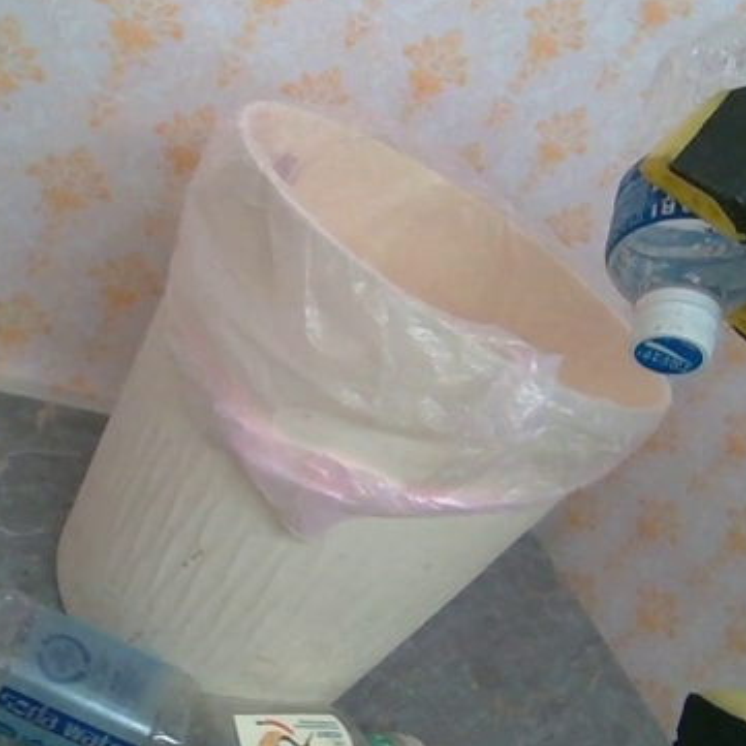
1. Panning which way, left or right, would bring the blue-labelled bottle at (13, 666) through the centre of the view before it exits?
left
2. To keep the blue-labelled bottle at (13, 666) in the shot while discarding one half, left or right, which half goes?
right
